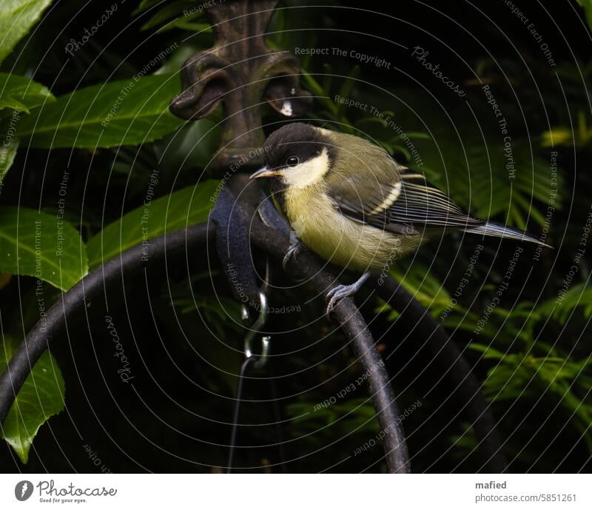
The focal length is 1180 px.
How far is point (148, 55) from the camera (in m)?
0.65
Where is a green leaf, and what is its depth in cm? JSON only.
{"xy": [106, 115], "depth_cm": 58.4}
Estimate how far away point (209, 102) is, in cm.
51.3
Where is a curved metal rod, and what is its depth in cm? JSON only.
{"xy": [350, 329], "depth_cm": 48.2}
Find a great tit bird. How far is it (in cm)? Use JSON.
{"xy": [357, 202], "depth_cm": 57.0}
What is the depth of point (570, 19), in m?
0.66
